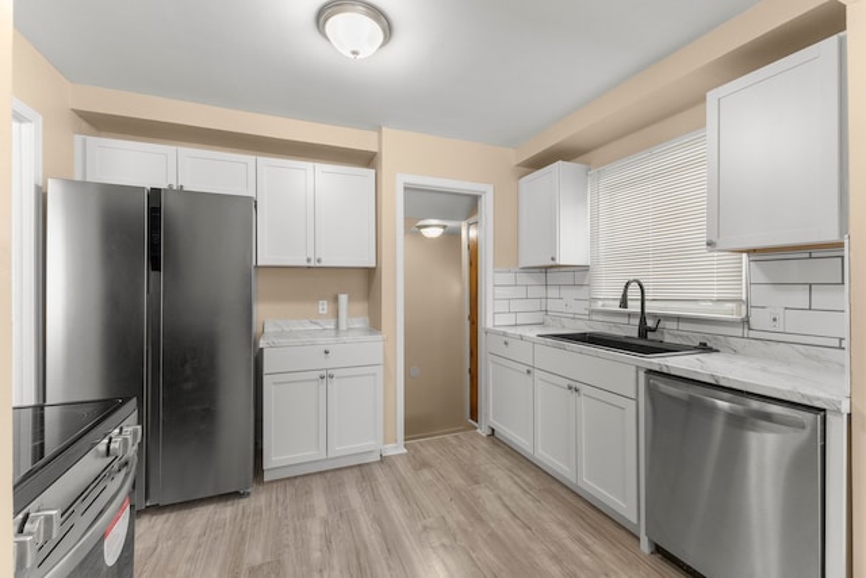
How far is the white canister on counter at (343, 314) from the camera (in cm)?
310.0
